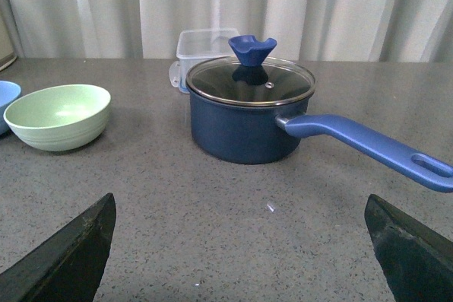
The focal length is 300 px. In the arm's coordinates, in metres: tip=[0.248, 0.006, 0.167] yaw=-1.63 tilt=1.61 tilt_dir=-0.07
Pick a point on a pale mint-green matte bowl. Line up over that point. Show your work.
Pale mint-green matte bowl: pixel (55, 119)
Going straight down, the gripper lands: below the picture
Offset right in the picture ≈ -0.251 m
Offset up in the picture ≈ 0.345 m
Picture right, in the arm's axes = (cos(yaw), sin(yaw)) = (cos(-1.63), sin(-1.63)) = (-0.059, -0.998)
Picture up, in the arm's axes = (-sin(yaw), cos(yaw)) = (0.998, -0.059)
Move = offset right * picture right + offset up * picture up = -0.251 * (-0.059, -0.998) + 0.345 * (0.998, -0.059) = (0.359, 0.230) m
Goal = tip + move = (0.248, 0.006) + (0.359, 0.230) = (0.607, 0.236) m
Length of the move = sqrt(0.359^2 + 0.230^2) = 0.426 m
Lined up before moving (within 0.02 m)? 0.426 >= 0.02, so no
